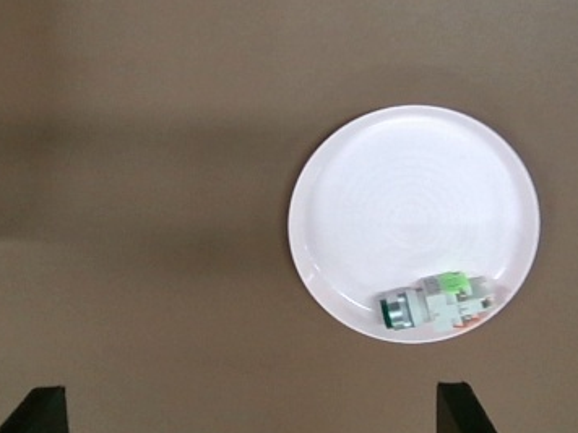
<question>In the end effector's frame, what displacement reaches the white plate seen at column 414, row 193?</question>
<answer>0.105 m to the right, 0.004 m up, 0.316 m forward</answer>
